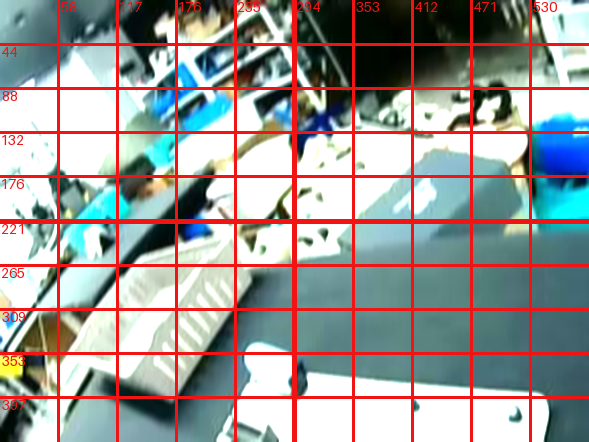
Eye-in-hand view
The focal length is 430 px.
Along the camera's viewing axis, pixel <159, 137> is 4.10m out.
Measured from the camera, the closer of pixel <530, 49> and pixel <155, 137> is pixel <530, 49>.
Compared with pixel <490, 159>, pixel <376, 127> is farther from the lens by 0.45m.
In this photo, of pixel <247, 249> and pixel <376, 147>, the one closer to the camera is pixel <376, 147>.
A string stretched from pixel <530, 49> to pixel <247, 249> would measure 3.04m.
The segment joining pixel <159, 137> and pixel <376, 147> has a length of 3.38m.
